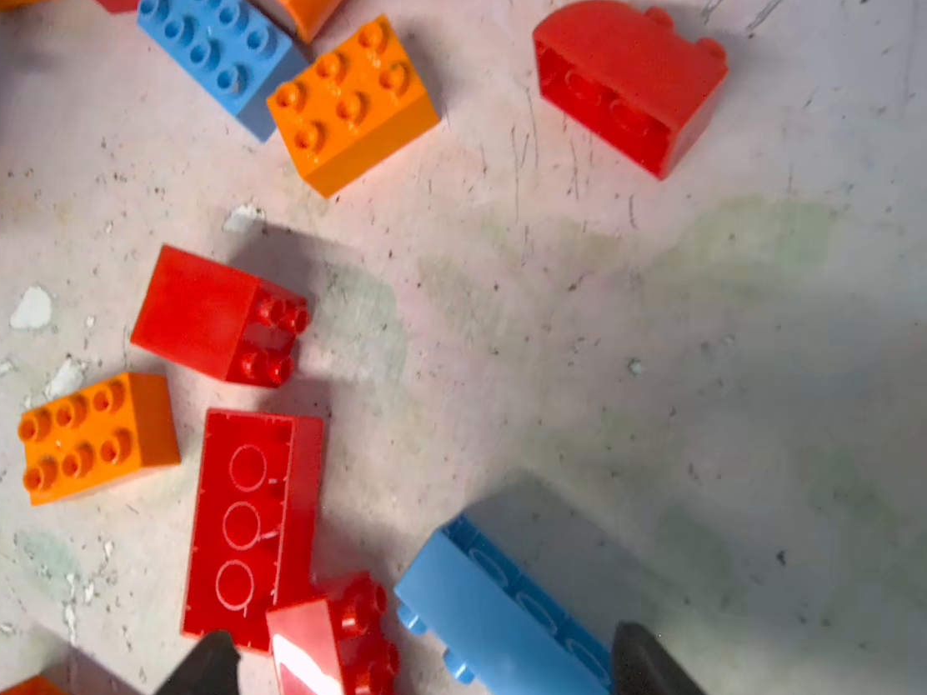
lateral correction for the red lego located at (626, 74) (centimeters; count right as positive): +5.6
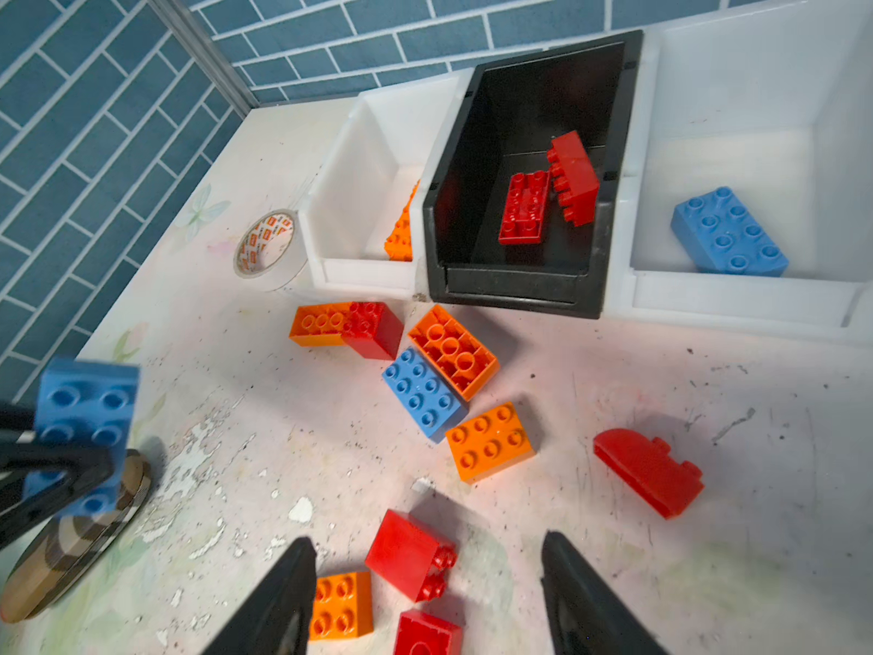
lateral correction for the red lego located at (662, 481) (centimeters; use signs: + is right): +12.0
